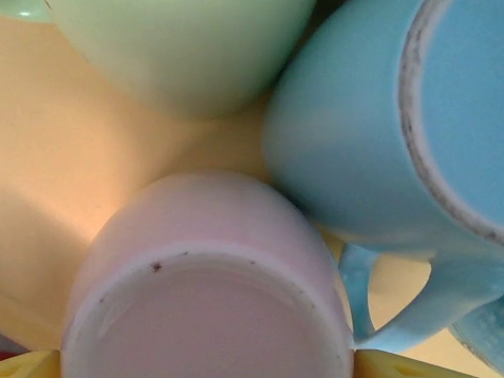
**Question:** From the viewpoint of someone looking back toward the camera, is the green mug at pixel <184, 40> left of the blue mug at pixel <364, 135>?
**Answer:** no

**Question:** If a person described the blue mug at pixel <364, 135> as being to the left of the pink mug at pixel <205, 346> here, did they make an error?
**Answer:** yes

**Question:** With a gradient filter shading the lower part of the frame, which of the blue mug at pixel <364, 135> or the green mug at pixel <184, 40> receives heavier shading?
**Answer:** the blue mug

**Question:** Printing this photo line by line beginning at the top, would the pink mug at pixel <205, 346> start printing later than the green mug at pixel <184, 40>?
**Answer:** yes

